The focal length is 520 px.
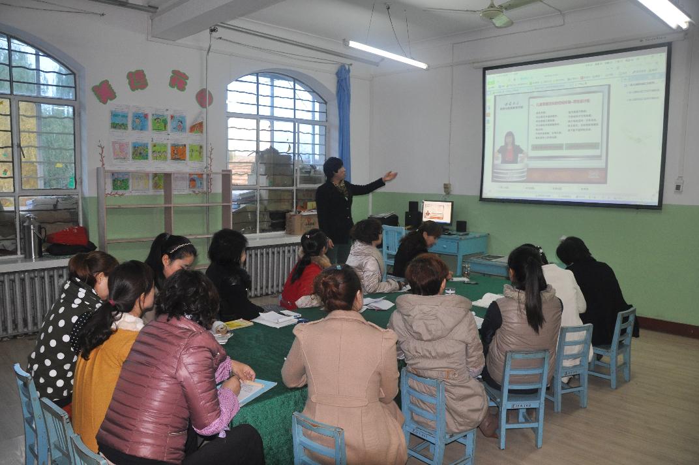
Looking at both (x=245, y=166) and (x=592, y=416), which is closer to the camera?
(x=592, y=416)

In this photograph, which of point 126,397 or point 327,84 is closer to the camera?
point 126,397

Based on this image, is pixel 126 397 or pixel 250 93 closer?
pixel 126 397

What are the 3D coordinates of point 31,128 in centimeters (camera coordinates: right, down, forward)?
(-311, -102, 512)

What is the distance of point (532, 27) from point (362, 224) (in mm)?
3604

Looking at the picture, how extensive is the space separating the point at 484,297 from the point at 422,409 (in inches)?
58.6

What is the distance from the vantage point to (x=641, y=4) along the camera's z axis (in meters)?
3.84

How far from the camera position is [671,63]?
5180mm

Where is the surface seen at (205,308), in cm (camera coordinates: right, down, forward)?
(-54, 28, 196)

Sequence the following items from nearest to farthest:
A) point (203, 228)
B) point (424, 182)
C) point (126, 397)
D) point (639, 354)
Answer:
point (126, 397), point (639, 354), point (203, 228), point (424, 182)

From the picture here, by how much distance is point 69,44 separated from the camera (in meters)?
5.05

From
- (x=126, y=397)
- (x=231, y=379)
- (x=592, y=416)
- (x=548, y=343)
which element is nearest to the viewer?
(x=126, y=397)

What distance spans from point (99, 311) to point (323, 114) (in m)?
6.14

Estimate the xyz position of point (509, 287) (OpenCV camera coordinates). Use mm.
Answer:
(905, 311, 2963)

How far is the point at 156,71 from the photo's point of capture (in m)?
5.69

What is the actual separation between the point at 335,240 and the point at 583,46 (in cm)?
343

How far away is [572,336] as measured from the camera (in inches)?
134

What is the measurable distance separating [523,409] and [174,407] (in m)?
2.22

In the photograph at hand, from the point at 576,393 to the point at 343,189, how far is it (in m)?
2.76

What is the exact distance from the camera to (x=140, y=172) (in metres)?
5.57

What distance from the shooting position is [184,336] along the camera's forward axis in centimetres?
180

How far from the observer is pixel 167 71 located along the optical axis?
5770 millimetres

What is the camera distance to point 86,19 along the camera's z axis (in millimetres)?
5125
